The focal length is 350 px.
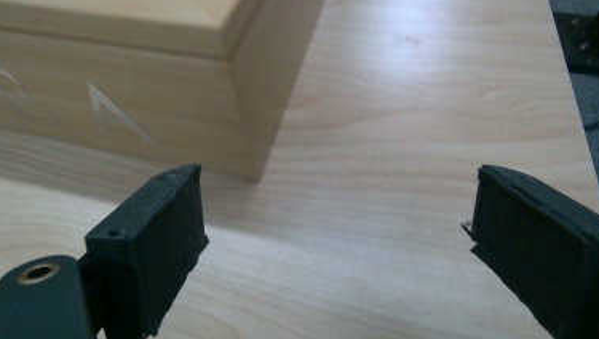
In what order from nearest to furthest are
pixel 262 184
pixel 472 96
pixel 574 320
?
pixel 574 320, pixel 262 184, pixel 472 96

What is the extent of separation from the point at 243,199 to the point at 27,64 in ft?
0.346

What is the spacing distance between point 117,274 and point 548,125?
213 millimetres

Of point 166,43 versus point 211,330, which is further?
point 211,330

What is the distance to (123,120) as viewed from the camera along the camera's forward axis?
0.160 metres

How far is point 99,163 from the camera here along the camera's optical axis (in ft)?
0.611

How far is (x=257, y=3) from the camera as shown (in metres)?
0.128

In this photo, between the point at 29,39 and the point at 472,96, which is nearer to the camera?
the point at 29,39

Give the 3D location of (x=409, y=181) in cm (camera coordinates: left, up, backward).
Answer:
(-5.5, -0.6, -17.1)

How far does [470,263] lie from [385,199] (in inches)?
1.78

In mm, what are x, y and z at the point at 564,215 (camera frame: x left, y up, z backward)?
(-51, -9, -66)

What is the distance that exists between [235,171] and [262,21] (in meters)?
0.072

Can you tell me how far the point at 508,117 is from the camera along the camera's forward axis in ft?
0.622

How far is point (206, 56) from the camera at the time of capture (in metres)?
0.113

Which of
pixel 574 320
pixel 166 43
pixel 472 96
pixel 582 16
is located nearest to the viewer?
pixel 574 320

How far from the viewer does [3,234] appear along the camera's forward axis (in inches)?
6.58

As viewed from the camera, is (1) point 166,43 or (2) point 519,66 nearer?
(1) point 166,43

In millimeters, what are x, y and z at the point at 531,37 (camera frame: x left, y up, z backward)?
(-156, 89, -225)

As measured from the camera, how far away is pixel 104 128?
0.561 ft

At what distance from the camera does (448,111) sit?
194 mm

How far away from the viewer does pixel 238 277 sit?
15.0cm

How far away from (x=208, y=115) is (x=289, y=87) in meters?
0.074

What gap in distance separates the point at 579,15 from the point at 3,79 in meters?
1.723
